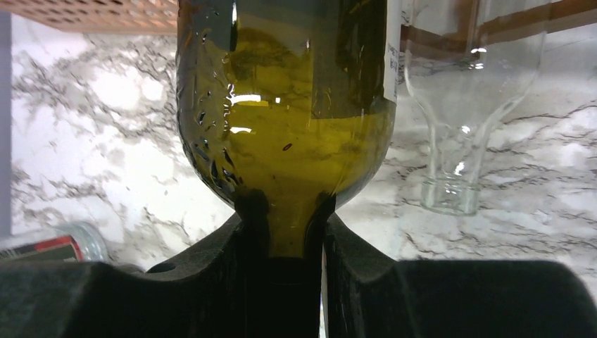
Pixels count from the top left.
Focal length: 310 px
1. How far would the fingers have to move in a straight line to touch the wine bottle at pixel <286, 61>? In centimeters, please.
8.0 centimetres
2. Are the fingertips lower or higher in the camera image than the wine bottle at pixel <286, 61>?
lower
